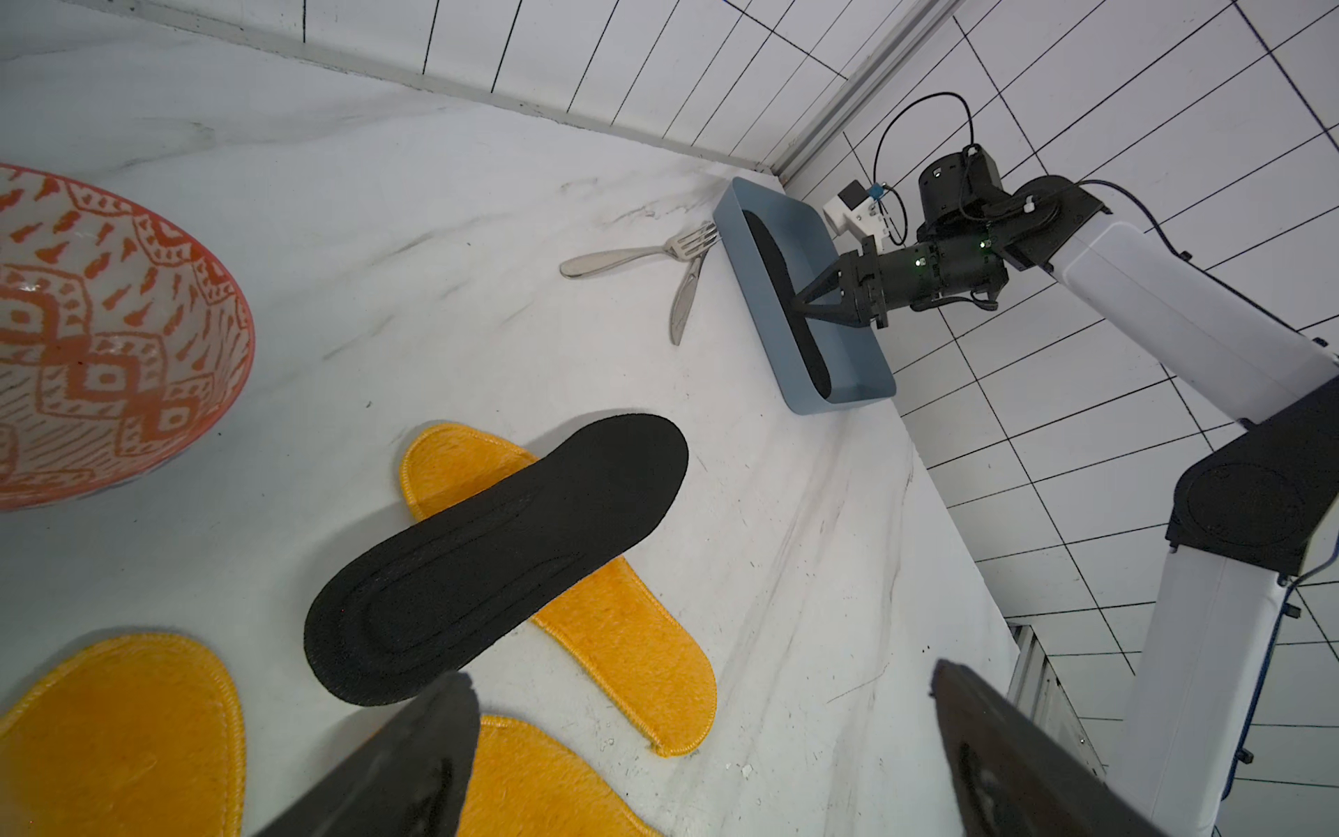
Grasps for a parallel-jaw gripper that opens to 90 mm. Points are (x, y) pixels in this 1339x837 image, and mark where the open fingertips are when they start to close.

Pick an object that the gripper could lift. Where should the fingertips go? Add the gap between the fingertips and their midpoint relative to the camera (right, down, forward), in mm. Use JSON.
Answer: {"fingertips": [[512, 457], [584, 595]], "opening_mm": 90, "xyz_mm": [-87, 60, 285]}

